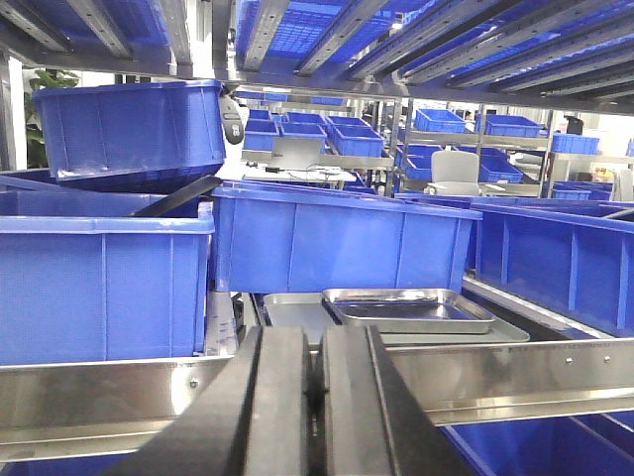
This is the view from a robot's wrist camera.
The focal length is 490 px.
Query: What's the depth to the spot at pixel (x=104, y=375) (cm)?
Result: 50.5 cm from the camera.
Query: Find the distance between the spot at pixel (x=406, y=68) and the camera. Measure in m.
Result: Somewhere near 1.376 m.
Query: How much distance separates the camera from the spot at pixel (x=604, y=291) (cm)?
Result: Roughly 74.2 cm.
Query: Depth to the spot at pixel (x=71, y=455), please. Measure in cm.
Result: That's 51.3 cm.
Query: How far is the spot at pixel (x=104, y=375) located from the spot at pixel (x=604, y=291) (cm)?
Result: Looks like 70.1 cm.
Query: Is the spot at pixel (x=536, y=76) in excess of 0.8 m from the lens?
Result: Yes.
